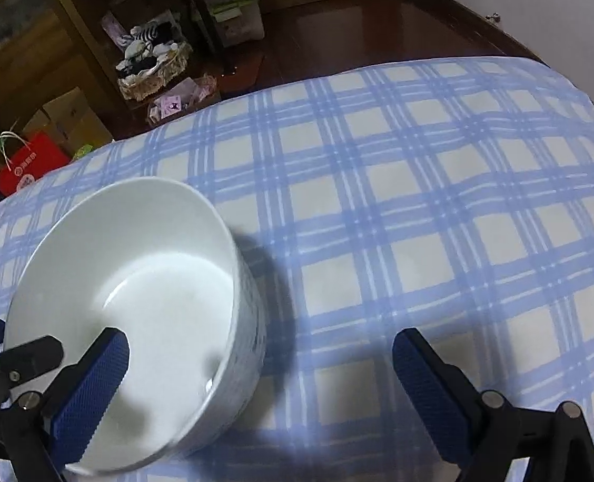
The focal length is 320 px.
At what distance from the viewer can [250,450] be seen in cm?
13.2

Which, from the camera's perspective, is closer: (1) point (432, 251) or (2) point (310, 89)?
(1) point (432, 251)

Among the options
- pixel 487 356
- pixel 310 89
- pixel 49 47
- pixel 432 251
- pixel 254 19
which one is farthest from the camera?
pixel 254 19

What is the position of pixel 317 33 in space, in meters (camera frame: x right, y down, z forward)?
(0.117, -0.923, 1.242)

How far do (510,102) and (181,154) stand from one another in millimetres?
276

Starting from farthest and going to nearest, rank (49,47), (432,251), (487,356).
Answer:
1. (49,47)
2. (432,251)
3. (487,356)

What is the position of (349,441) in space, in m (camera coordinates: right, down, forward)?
(0.026, 0.091, 0.127)

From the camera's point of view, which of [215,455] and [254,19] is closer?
[215,455]

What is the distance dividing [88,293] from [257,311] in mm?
128

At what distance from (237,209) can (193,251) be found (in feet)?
0.128

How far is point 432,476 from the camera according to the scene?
4.30 inches

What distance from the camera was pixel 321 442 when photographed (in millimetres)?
129

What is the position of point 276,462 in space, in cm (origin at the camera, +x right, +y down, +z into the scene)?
(-0.7, 10.4, 12.7)

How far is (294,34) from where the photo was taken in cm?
126.7

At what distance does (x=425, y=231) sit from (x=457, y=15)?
1595 mm

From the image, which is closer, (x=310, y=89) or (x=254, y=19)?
(x=310, y=89)

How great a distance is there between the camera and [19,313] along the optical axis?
0.432 feet

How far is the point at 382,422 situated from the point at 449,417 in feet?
0.223

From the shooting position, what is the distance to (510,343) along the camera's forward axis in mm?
129

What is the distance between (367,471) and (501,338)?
8.9 cm

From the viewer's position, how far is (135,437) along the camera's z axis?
14.1 cm

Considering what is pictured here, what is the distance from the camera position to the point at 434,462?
0.113 meters

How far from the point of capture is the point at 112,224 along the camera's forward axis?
0.554 ft
